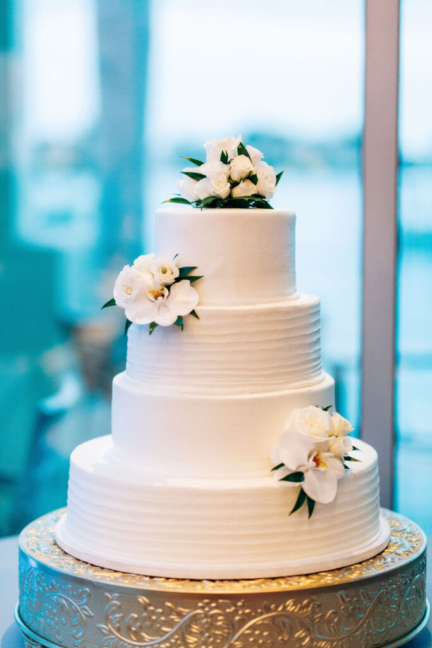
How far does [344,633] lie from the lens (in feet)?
7.27

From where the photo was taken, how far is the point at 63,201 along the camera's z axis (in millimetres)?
4238

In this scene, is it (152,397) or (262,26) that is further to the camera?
(262,26)

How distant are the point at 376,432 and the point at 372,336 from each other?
500mm

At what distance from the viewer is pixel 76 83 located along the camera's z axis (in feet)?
13.8

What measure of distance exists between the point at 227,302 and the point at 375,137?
2.06m

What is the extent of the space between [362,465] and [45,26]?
2.87 metres

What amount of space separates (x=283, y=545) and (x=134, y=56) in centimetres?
285

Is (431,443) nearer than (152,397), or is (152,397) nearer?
(152,397)

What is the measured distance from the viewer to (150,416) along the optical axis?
2.39m

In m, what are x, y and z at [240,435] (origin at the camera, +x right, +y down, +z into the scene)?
(0.07, 0.32, 2.33)

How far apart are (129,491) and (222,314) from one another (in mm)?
561

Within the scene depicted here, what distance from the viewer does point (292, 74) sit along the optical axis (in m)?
4.25

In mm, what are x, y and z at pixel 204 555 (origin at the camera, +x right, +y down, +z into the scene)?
(-31, 628, 2229)

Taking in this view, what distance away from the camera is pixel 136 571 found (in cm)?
225

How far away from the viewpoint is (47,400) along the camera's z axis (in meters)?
4.33

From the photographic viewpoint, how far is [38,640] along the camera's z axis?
93.5 inches

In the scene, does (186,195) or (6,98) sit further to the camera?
(6,98)

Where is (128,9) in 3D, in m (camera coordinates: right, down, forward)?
(-0.45, -1.60, 4.19)

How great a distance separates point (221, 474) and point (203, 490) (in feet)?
0.34

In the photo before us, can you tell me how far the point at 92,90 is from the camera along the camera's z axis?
13.8ft
